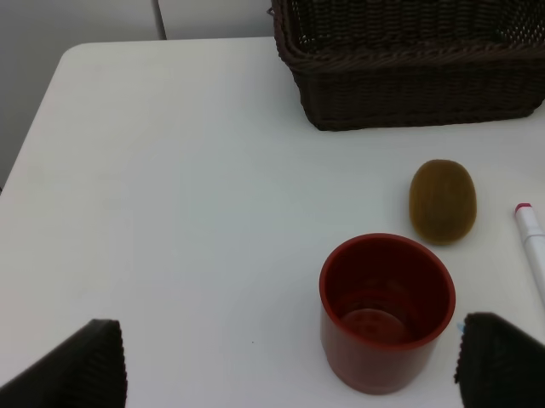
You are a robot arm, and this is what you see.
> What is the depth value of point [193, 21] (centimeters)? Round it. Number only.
67
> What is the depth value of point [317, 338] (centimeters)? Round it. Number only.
40
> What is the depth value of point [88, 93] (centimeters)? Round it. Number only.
61
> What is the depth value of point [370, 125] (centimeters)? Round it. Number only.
55
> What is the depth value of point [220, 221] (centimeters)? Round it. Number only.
48
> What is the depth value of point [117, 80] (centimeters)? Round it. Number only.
62
